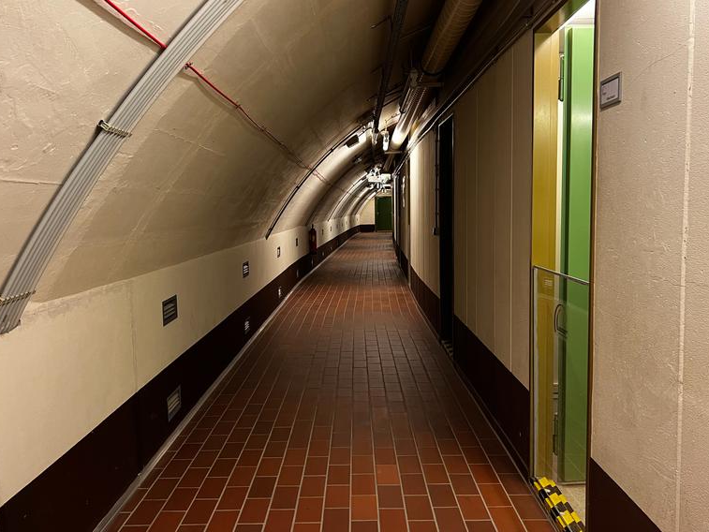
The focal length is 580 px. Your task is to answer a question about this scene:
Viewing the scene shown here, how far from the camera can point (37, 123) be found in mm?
1796

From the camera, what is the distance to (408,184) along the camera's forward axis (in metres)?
12.2

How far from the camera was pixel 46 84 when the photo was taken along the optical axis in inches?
67.9

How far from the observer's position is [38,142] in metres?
1.87

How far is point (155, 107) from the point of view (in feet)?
8.19

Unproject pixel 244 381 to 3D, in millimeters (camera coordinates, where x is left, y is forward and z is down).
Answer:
(1075, 5679, 1133)

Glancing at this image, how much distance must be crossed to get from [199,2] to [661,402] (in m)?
2.18

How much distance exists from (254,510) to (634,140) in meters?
2.66

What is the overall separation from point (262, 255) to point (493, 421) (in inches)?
185

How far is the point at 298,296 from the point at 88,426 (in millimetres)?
8189

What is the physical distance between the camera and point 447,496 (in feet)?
11.0

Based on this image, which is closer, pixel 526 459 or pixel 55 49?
pixel 55 49

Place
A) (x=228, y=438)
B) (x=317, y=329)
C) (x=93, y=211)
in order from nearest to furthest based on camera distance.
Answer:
(x=93, y=211)
(x=228, y=438)
(x=317, y=329)

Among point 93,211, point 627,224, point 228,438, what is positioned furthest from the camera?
point 228,438

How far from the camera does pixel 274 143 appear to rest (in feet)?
17.0

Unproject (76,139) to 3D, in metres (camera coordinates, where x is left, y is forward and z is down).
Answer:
(0.99, 2.06, -0.45)

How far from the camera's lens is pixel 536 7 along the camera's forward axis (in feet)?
10.5

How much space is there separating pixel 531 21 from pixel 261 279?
223 inches

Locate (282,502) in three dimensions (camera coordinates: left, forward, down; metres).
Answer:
(0.41, 3.33, 1.36)

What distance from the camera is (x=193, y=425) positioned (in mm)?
4526

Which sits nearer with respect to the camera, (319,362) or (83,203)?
(83,203)

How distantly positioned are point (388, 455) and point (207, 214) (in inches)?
90.8

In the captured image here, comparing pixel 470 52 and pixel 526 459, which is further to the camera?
pixel 470 52
